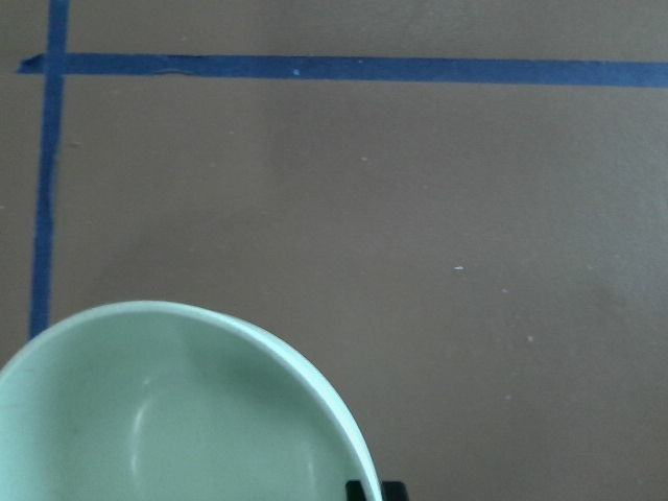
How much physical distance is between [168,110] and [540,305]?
0.18m

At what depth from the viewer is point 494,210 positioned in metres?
0.20

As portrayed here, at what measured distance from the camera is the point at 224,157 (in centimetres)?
21.4

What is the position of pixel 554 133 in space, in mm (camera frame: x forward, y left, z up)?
(199, -90, 48)

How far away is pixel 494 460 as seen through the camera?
0.20 m

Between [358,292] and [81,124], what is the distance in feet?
0.49

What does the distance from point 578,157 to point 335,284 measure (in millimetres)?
113

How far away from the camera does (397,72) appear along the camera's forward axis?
20.6cm

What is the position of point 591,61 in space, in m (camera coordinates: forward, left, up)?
(0.198, -0.105, 0.077)

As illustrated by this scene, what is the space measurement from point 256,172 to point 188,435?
113mm

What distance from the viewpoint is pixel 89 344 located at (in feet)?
0.59

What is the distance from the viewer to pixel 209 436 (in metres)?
0.19

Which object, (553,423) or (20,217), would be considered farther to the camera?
(20,217)

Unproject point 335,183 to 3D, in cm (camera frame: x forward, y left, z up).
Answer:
(20.8, 0.0, 2.8)

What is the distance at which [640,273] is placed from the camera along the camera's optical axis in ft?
0.64

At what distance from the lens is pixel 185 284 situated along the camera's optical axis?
215 mm

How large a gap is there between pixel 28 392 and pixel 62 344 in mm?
22

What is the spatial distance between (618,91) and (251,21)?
158 millimetres

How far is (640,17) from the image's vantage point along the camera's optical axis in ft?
0.64

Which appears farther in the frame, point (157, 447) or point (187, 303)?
point (187, 303)
